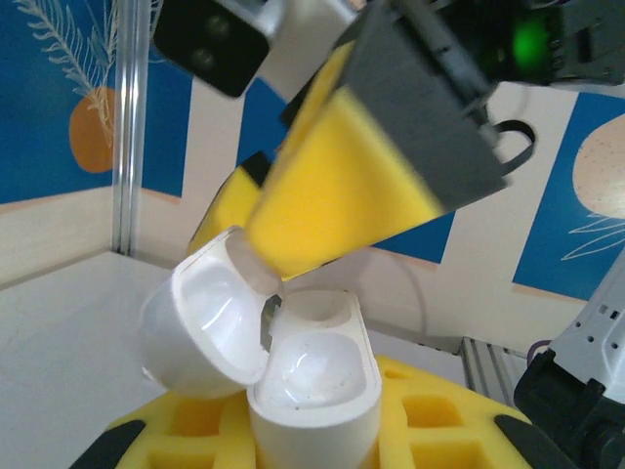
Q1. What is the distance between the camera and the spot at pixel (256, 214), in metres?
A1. 0.083

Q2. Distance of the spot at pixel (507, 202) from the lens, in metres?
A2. 0.640

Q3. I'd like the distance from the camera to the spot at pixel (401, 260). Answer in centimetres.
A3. 70.9

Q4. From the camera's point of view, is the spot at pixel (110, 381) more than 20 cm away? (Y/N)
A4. Y

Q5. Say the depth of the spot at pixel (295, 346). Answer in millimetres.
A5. 64

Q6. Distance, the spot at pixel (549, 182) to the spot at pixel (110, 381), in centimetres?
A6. 69.3

